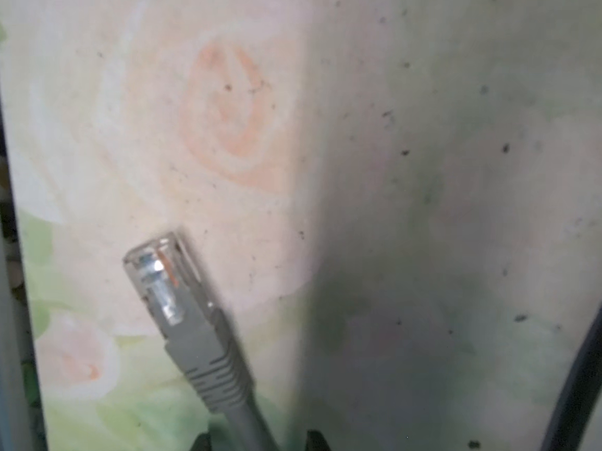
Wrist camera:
The point at (220, 263) appears at a camera distance of 8.3 centimetres.
In the real scene, the point at (220, 263) and the point at (130, 359) are separated by 3.5 centimetres, point to point.
The camera sees the point at (130, 359) at a depth of 8.5 centimetres.
